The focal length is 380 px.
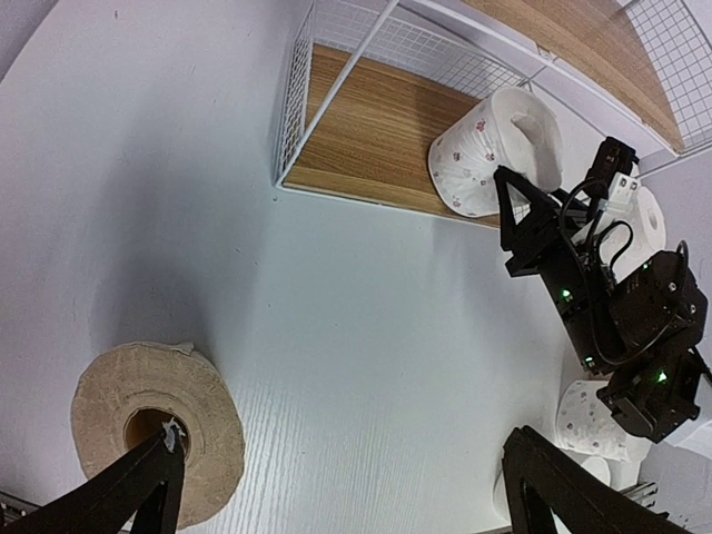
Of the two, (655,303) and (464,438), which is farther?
(464,438)

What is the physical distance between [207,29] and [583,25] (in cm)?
37.8

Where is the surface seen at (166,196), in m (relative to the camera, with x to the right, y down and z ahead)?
(-0.161, -0.058, 0.312)

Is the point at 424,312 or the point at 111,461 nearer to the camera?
the point at 111,461

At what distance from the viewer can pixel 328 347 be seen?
1.120ft

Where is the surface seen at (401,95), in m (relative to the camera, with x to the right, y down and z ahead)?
(0.067, -0.200, 0.424)

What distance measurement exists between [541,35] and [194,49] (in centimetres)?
34.7

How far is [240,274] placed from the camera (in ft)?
1.066

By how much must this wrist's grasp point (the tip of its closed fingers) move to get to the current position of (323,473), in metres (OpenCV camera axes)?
(-0.020, 0.144, 0.221)

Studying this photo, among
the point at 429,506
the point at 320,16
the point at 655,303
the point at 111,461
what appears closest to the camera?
the point at 111,461

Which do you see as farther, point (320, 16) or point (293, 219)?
point (320, 16)

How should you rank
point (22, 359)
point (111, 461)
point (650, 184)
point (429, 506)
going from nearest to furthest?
1. point (111, 461)
2. point (22, 359)
3. point (429, 506)
4. point (650, 184)

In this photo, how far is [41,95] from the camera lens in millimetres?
276

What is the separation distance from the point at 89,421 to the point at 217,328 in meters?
0.148

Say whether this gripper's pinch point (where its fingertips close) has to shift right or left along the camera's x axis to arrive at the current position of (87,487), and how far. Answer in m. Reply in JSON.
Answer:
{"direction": "left", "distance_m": 0.055}

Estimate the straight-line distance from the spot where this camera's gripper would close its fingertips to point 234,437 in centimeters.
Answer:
13.1

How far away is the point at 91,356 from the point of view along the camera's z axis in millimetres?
261

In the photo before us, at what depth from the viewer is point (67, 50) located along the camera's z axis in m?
0.292

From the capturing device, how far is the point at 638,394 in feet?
0.716

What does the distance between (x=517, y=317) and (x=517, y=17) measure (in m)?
0.364

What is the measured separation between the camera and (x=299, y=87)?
0.342 meters

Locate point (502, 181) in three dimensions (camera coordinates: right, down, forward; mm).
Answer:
(147, -74, 330)

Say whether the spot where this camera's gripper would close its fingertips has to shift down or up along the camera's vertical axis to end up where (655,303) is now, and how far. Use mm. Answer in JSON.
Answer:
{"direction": "up", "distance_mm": 25}

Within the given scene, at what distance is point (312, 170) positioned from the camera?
357 mm

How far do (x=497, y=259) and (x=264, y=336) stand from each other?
0.959ft

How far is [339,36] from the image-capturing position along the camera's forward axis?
41.6 cm

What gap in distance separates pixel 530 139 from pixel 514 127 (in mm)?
27
